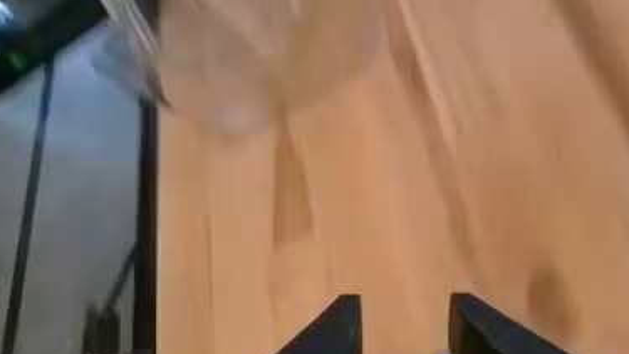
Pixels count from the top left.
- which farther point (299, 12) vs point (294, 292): point (299, 12)
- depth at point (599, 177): 26.2 cm
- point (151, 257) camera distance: 41.7 cm
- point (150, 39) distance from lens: 55.0 cm
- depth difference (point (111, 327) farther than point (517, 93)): 5.1 cm
